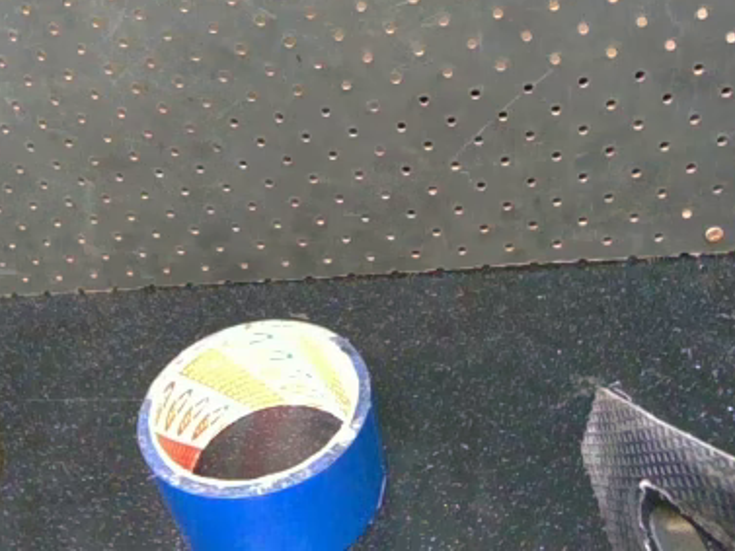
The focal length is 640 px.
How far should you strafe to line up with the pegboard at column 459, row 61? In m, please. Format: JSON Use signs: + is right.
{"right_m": 0.077}

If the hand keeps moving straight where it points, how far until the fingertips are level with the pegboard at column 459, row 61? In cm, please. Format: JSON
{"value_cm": 23.9}

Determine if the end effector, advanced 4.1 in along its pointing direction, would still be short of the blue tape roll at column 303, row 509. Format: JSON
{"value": false}

